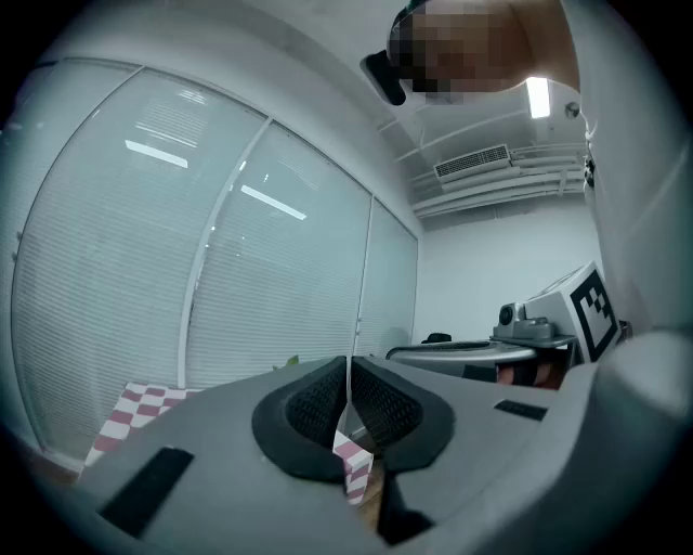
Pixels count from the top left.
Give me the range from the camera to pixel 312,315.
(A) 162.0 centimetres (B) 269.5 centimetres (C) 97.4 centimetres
C
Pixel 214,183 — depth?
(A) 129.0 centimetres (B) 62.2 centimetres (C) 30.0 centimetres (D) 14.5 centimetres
B
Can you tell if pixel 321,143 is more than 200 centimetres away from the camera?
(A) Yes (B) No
B
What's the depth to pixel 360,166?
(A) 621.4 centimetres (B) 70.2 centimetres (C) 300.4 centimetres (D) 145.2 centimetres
D
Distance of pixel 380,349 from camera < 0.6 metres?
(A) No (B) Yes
A
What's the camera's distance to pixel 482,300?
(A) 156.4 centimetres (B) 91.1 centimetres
A
